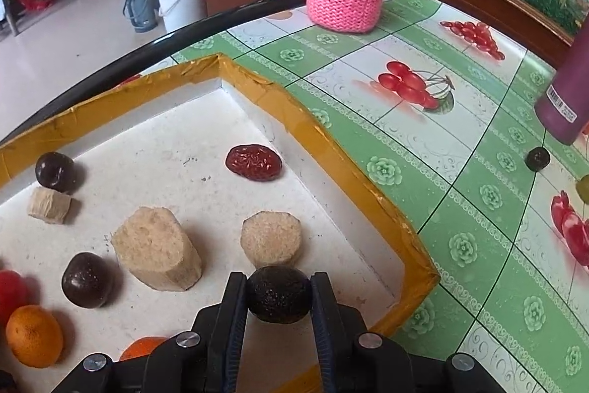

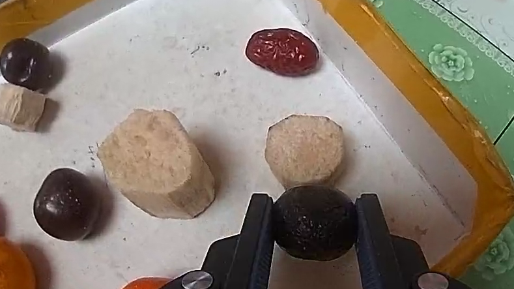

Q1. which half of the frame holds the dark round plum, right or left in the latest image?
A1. left

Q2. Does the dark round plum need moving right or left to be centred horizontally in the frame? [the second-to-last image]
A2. right

